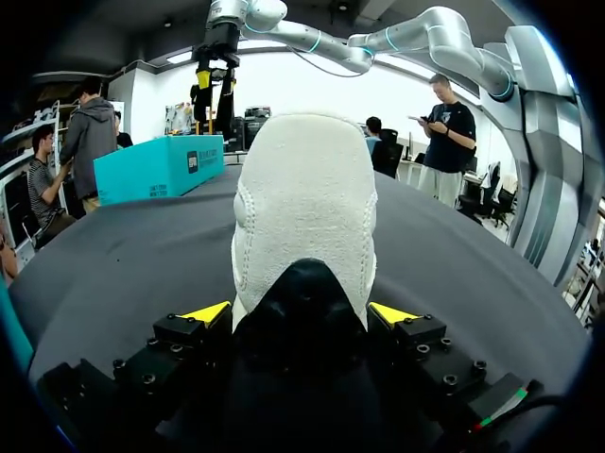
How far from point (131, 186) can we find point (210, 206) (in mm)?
245

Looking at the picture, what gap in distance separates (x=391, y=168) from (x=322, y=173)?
97.19 inches

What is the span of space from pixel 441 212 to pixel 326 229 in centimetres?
40.6

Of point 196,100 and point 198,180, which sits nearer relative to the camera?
point 198,180

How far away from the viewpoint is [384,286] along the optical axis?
156 mm

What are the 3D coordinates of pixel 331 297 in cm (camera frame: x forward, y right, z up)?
(7.5, 1.2, -2.6)

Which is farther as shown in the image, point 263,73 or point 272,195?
point 263,73

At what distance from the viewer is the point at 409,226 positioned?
276 millimetres

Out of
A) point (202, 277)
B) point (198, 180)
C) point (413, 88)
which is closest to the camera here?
point (202, 277)

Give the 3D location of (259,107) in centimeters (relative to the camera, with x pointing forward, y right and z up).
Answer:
(238.9, -58.8, 175.7)

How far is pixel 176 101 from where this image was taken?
240.3 centimetres

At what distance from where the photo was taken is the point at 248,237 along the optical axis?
0.081m

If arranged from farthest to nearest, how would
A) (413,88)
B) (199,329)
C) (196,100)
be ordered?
(413,88), (196,100), (199,329)

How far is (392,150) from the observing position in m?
1.998

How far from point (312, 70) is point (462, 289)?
341.4cm

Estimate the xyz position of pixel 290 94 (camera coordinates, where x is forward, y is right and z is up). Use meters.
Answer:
(2.548, -0.160, 2.097)

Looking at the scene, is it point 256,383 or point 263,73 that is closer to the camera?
point 256,383

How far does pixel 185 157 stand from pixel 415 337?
0.509 meters

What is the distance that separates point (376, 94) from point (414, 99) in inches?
31.44

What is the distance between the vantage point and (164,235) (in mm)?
224

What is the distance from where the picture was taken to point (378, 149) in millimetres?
1969

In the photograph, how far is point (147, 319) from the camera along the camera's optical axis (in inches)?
4.13

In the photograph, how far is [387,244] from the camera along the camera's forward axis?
223 mm
